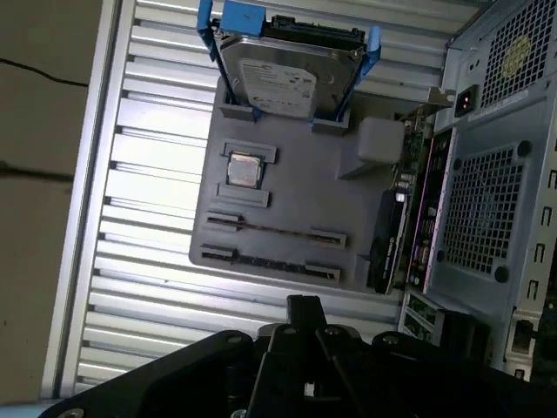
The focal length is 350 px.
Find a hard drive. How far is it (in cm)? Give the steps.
Location: (285, 67)
Edge pixels: (209, 50), (362, 78)
Span in the image = sqrt((362 - 209)^2 + (78 - 50)^2) = 156 px
True span ≈ 11.0 cm
Depth = focal length * true span / span in the image = 350 * 11.0 / 156 = 24.7 cm
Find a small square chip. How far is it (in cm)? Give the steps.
Location: (244, 173)
Edge pixels: (228, 167), (262, 172)
Span in the image = sqrt((262 - 228)^2 + (172 - 167)^2) = 34 px
True span ≈ 3.5 cm
Depth = focal length * true span / span in the image = 350 * 3.5 / 34 = 36.0 cm
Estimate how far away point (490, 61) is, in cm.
30.1
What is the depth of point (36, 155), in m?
1.169
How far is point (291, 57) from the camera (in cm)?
23.1
